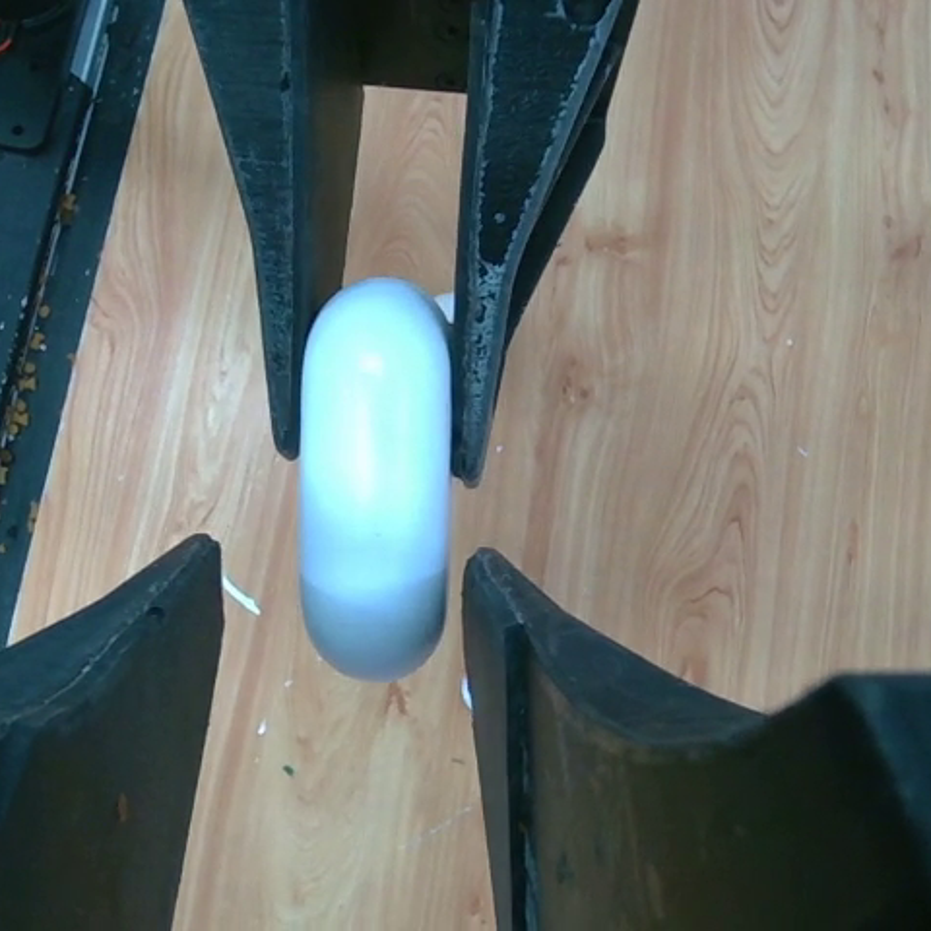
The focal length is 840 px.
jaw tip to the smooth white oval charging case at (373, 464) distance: 3.1 cm
